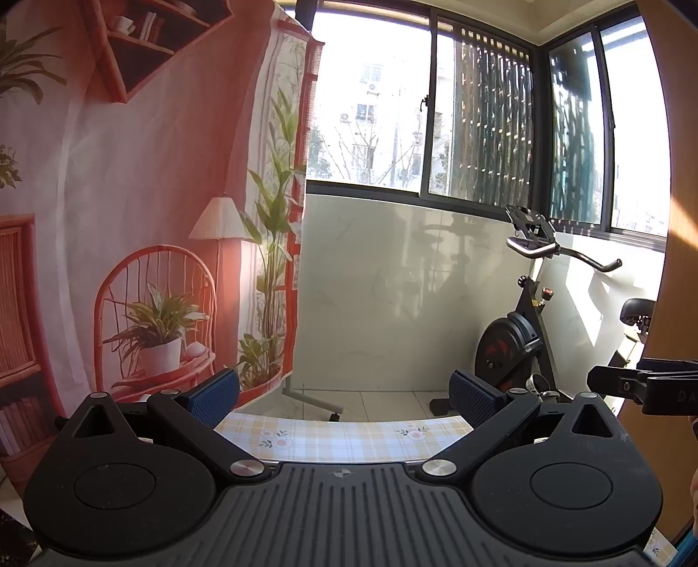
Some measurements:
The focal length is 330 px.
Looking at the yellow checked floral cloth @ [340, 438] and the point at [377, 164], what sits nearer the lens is the yellow checked floral cloth @ [340, 438].
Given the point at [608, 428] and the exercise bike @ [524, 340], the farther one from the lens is the exercise bike @ [524, 340].
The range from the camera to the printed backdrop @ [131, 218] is 2.0 feet.
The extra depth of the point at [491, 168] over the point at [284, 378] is 0.9 feet.
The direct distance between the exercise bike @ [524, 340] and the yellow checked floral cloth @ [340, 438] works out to 3.3 feet.
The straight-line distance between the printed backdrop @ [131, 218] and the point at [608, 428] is 2.6 feet.
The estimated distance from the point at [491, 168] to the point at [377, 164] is 2.3 feet.
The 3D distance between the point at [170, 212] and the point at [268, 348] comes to 2.2 feet.
